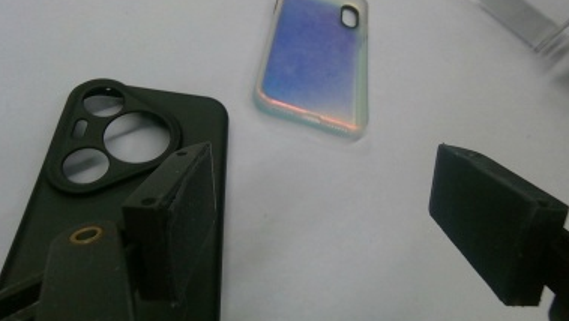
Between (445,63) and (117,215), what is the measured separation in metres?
0.273

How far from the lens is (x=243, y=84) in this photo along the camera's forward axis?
204 mm

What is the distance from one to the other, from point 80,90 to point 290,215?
4.83 inches

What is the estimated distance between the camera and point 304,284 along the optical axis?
152 mm

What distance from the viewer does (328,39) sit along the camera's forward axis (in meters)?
0.249

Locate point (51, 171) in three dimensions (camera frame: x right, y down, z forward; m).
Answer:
(-0.099, 0.005, 0.139)

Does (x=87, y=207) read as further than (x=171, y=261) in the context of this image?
Yes

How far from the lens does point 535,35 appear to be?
35.0 cm

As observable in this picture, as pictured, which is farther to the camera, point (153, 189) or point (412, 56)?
point (412, 56)

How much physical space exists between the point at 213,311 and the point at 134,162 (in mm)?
80

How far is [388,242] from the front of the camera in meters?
0.175

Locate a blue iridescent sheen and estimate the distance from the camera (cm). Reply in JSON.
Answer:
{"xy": [313, 60], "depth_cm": 23.2}

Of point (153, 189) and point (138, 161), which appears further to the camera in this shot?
point (138, 161)

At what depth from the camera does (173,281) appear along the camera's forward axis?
0.070 m

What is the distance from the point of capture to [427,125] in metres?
0.231

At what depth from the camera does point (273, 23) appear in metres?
0.243

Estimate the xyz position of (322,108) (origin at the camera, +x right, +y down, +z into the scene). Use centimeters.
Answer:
(2.4, -3.4, 21.1)

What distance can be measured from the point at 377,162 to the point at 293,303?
0.099 metres
